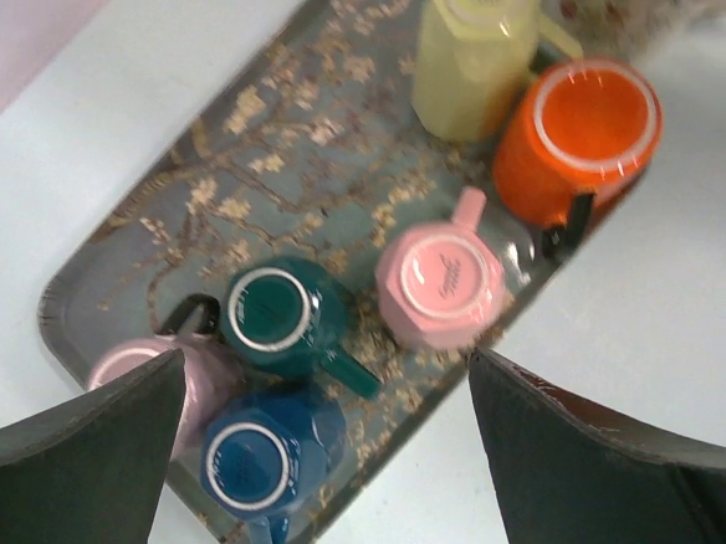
how far sideways is the pink mug located at (440, 278) from the tool tip
Measure in mm. Just the number. Positive means right.
62
How far am I from the orange mug located at (583, 131), measured at the fingertips? Measure in mm. Just the number.
244
Along the gripper's pointing direction, how far is the fingertip plane from the teal mug located at (287, 316)? Measure in mm. Just the number.
87
How far forward is the blue mug located at (271, 450), measured from the fingertips along where the gripper points? Measure in mm. Just the number.
25
How far are the gripper fingertips from the tray located at (312, 162)? Measure in mm. Just the number.
289
Distance of the handle located at (337, 363) from the gripper fingertips? Measure in mm. Just the number.
155
